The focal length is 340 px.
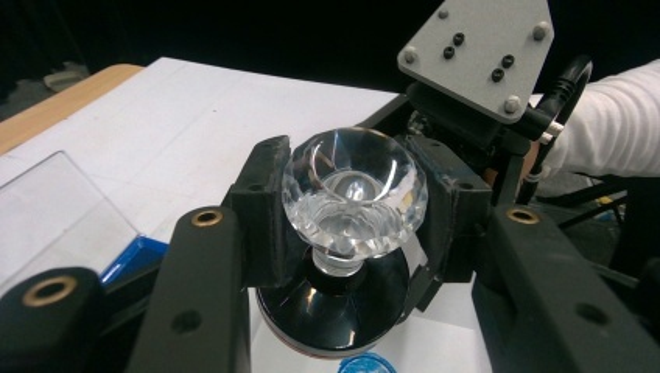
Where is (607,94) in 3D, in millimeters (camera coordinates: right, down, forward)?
(218, -73, 263)

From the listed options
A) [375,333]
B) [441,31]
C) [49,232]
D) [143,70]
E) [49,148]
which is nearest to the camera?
[375,333]

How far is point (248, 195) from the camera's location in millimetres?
77

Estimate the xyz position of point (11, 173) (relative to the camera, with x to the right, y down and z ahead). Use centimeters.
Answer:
(-32.3, -1.4, 34.0)

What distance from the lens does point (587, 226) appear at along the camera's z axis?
1227 mm

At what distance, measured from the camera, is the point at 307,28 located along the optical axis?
0.79 m

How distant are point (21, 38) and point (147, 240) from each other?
219.0cm

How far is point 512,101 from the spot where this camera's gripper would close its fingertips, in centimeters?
6.6

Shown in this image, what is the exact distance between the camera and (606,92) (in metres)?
0.27

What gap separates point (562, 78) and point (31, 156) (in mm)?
475

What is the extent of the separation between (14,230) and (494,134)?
0.906 feet

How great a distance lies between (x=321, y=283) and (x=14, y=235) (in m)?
0.21

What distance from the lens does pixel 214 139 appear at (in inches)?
15.77

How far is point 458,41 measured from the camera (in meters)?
0.13

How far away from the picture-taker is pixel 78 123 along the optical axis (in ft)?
1.35

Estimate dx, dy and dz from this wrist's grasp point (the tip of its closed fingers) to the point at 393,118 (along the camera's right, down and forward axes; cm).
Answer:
(3.1, -3.5, 8.7)

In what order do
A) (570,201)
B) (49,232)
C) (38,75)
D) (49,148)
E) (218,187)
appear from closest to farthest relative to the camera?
(49,232) < (218,187) < (49,148) < (570,201) < (38,75)

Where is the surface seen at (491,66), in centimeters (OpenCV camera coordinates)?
(6.1, -4.6, 12.7)

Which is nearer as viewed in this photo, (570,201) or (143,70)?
(143,70)

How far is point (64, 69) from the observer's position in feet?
6.43

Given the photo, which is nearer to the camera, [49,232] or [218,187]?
[49,232]

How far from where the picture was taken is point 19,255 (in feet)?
0.69

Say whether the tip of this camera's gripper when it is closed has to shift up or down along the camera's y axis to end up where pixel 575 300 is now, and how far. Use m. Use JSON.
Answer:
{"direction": "down", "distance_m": 0.022}

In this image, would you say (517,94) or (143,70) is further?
(143,70)

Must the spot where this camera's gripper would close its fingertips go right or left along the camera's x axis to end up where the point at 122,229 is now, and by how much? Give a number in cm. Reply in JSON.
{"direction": "left", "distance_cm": 18.8}

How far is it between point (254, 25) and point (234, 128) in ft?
1.77

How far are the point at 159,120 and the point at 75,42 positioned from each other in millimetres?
1055
